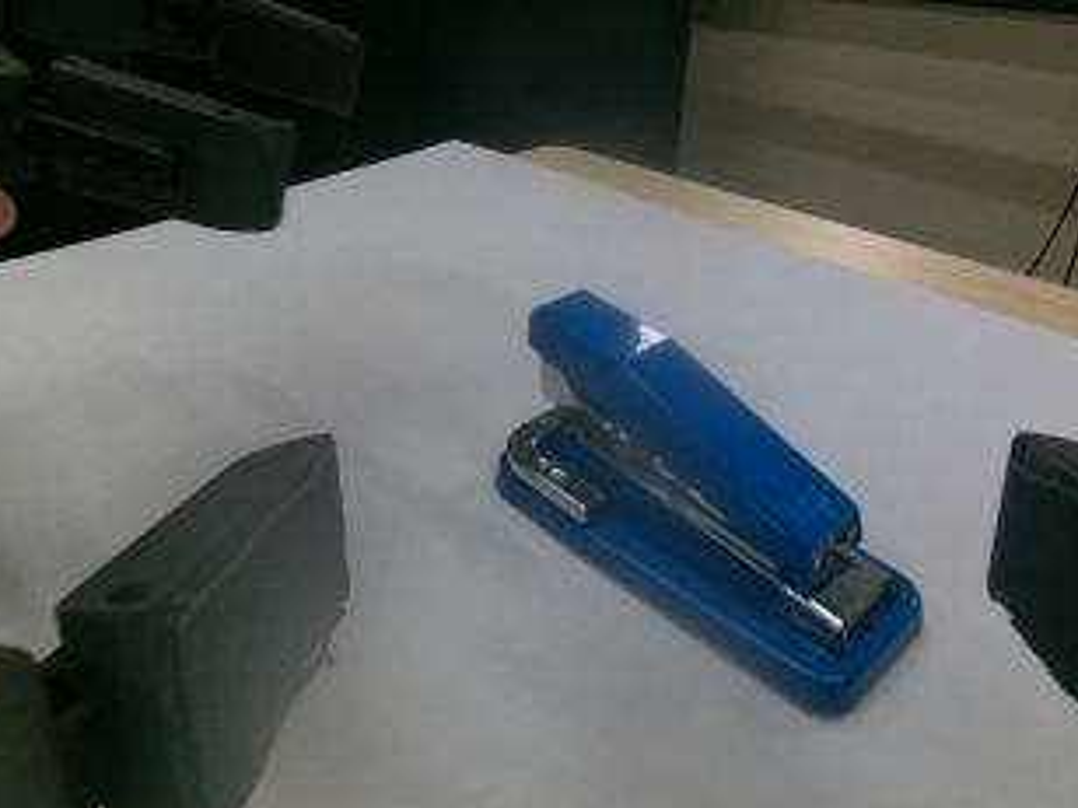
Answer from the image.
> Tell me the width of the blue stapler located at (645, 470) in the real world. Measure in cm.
5.8 centimeters, roughly.
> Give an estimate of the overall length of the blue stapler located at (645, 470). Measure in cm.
Estimated 12.8 centimeters.
